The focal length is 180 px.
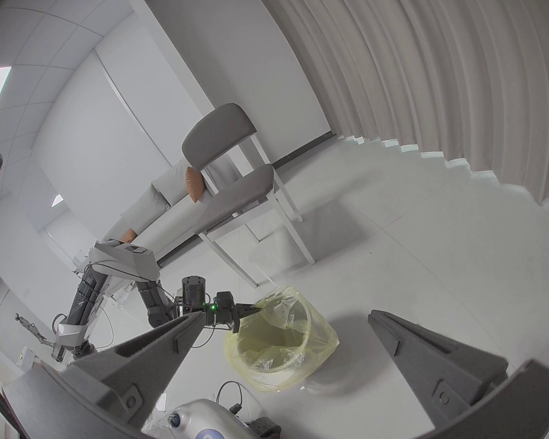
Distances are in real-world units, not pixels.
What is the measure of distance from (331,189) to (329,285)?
0.762 m

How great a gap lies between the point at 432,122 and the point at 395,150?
1.319 ft

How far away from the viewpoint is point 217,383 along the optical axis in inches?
22.01

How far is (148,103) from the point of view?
1.707m

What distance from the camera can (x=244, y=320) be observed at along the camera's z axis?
1.532ft

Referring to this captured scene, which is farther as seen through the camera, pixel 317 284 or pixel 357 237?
pixel 357 237

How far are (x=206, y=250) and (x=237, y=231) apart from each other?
0.362 m

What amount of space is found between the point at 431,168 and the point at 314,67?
1627 millimetres

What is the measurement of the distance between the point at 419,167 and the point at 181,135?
2438 mm

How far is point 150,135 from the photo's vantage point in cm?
188.2

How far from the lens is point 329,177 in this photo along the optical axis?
4.557ft

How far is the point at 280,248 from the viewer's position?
1.041 m

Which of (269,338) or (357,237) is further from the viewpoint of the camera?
(357,237)

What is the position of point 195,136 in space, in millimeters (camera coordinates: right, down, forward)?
(-413, -427, 834)

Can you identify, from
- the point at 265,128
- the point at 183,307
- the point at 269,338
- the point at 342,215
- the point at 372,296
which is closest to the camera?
the point at 183,307

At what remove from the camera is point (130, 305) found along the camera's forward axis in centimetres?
162.2

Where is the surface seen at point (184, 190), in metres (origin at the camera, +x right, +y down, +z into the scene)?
(-1.040, -0.334, 1.923)

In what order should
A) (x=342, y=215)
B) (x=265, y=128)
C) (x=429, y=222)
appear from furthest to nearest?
(x=265, y=128) → (x=342, y=215) → (x=429, y=222)

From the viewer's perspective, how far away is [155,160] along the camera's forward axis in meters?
2.026

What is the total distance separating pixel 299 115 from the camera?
2.062m

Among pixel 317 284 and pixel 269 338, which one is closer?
pixel 269 338

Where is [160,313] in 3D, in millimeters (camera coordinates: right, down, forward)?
(-257, 205, 327)

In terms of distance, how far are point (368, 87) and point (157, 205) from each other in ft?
8.251
